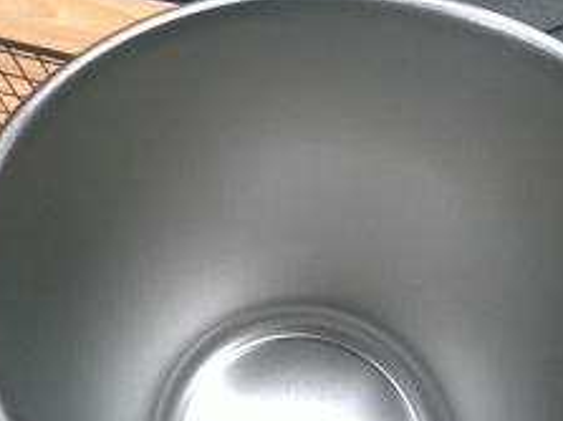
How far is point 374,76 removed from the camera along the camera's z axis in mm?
101

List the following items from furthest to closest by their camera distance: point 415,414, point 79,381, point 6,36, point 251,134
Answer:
point 6,36 > point 415,414 > point 251,134 > point 79,381

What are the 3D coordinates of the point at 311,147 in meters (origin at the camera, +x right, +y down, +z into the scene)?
(0.006, -0.013, 0.114)

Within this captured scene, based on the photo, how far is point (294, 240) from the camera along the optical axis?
13.2 centimetres

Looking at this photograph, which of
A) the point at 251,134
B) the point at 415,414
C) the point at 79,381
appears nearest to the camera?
the point at 79,381

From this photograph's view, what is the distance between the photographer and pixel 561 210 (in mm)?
94

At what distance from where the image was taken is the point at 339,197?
123 mm

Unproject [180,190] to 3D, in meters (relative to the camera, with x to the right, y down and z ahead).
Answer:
(-0.020, -0.004, 0.109)

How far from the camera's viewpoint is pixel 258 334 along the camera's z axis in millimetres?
145

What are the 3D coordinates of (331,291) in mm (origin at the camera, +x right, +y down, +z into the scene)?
(13, 21, 140)

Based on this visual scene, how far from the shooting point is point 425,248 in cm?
12.1

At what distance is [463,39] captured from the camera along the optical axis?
0.306ft

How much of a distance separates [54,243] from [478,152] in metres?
0.075

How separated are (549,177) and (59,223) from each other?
3.20 inches

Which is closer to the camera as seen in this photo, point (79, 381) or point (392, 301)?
point (79, 381)

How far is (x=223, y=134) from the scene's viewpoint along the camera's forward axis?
10.6 centimetres

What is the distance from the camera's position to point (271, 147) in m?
0.113

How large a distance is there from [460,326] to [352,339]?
0.105 ft

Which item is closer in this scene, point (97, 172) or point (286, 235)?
point (97, 172)

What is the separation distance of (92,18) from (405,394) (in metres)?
0.293

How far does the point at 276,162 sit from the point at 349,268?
35mm

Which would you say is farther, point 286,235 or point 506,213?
point 286,235

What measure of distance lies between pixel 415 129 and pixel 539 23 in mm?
1427
